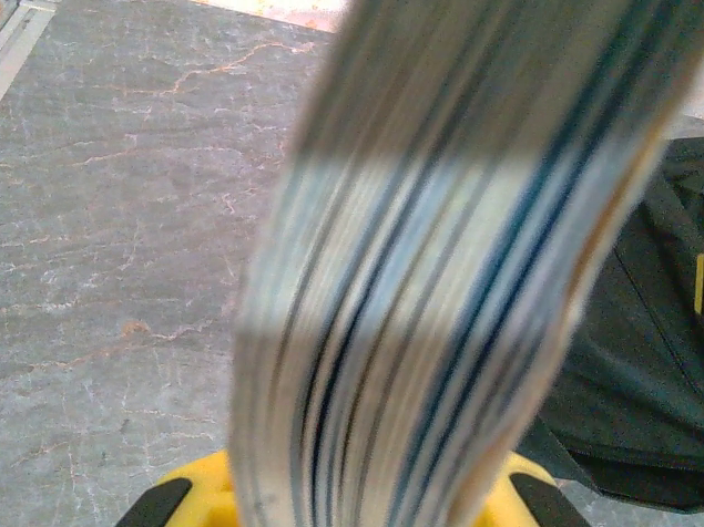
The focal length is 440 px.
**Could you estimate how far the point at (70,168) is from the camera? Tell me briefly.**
It's roughly 39 cm from the lens.

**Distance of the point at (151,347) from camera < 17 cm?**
No

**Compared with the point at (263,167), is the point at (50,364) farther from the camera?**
No

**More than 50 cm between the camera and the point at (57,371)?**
No

